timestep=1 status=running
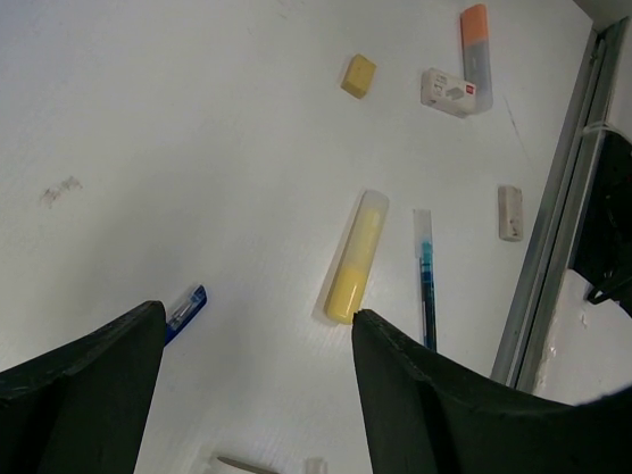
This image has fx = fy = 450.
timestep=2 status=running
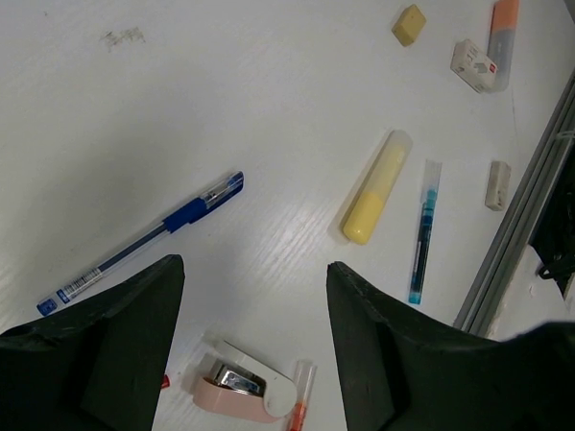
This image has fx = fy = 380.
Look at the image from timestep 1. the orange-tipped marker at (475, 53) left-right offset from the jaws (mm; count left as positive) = -209
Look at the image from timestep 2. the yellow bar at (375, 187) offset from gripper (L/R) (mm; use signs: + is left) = -96
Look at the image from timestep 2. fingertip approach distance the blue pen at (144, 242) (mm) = 59
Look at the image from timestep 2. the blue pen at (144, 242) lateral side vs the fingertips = left
